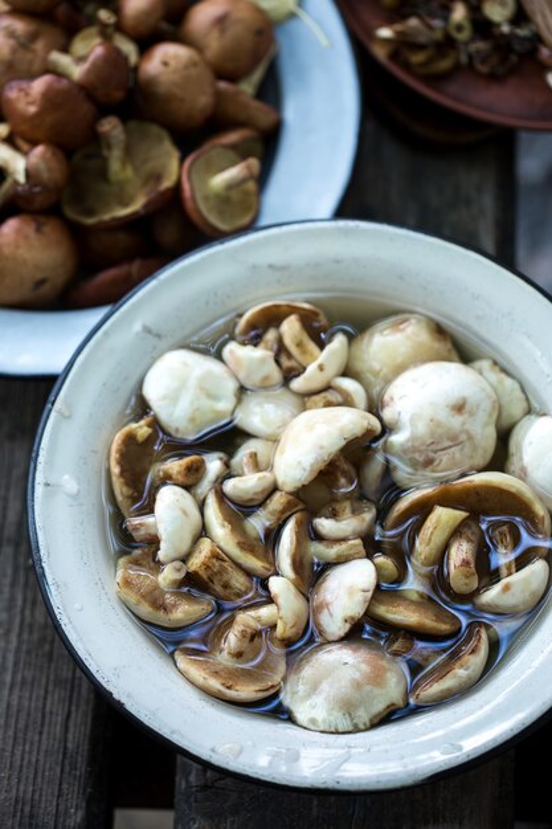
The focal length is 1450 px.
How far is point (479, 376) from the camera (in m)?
0.572
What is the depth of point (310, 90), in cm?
69.8
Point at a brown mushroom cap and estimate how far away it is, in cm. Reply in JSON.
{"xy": [343, 687], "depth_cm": 53.1}
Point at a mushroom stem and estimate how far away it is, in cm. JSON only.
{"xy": [114, 148], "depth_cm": 65.8}
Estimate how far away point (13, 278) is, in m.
0.651
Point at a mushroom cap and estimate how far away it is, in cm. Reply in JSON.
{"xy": [438, 423], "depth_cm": 56.2}
